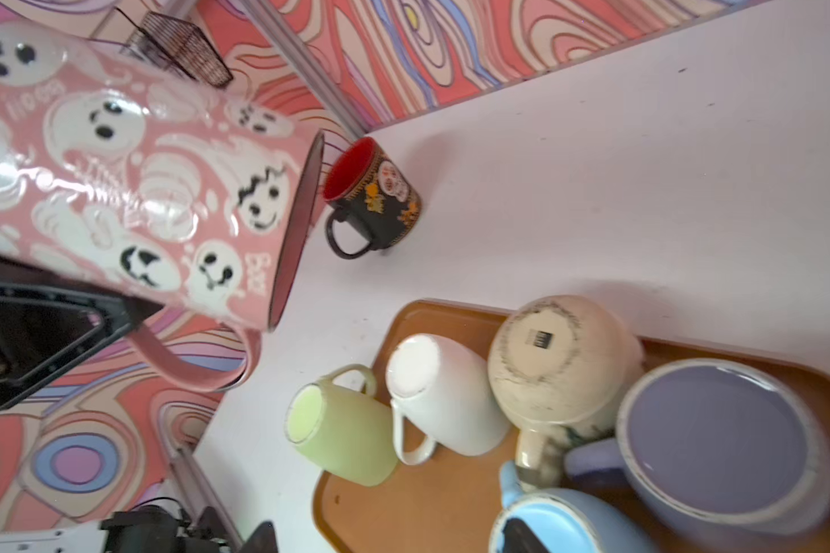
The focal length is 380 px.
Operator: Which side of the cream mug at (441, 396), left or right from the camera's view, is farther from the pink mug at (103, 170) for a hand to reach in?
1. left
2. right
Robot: 2
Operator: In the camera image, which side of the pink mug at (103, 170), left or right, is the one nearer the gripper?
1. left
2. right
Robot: 2
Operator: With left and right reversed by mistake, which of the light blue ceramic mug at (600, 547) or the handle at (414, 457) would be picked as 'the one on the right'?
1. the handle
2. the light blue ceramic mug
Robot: 1
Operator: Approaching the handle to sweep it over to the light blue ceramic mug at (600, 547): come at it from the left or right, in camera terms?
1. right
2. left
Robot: 2
